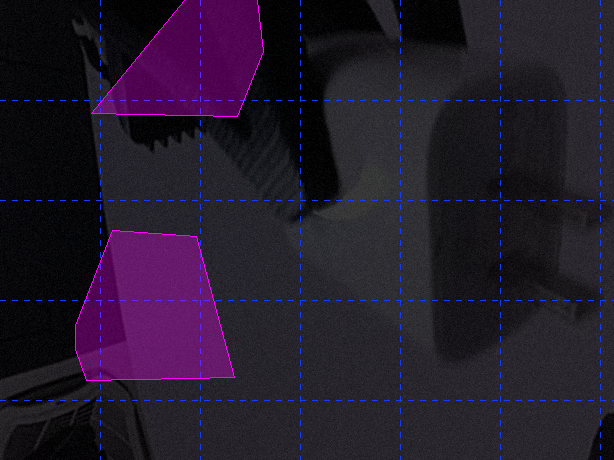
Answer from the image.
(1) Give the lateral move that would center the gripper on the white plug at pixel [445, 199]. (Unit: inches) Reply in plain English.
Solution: 0.5 inches right to line up with the white plug at pixel [445, 199].
